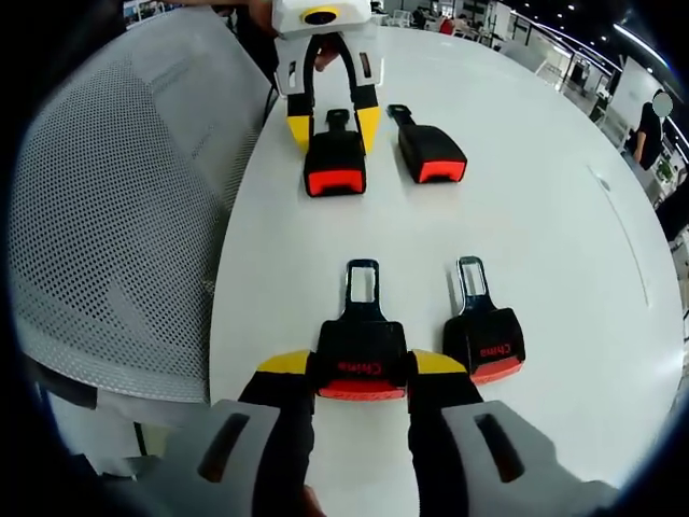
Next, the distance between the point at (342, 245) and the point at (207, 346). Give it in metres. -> 0.139
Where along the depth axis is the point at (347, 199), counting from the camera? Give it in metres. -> 0.191
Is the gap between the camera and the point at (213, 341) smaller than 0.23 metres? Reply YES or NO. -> YES.
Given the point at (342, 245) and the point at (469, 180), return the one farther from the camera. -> point at (469, 180)
